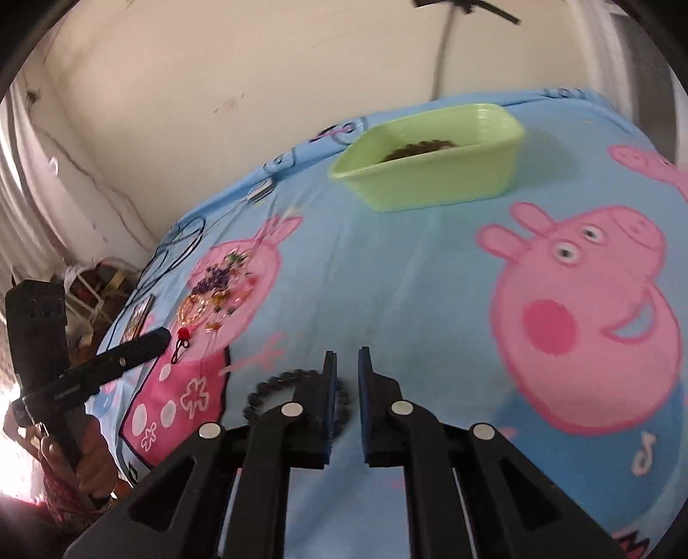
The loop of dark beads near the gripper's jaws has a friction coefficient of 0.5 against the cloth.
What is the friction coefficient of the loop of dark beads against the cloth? The friction coefficient of the loop of dark beads against the cloth is 0.5.
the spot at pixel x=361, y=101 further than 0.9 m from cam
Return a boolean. False
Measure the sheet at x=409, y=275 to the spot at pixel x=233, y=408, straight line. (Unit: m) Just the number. 0.153
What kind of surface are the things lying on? They are lying on a flat surface covered with a blue cloth printed with cartoon characters.
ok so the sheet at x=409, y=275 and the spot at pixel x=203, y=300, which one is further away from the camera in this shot spot at pixel x=203, y=300
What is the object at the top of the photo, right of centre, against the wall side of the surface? It is a light green plastic basket or tub with something dark and beaded inside.
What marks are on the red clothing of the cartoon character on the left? White spots and flower outlines
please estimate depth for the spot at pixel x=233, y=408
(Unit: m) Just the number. 0.157
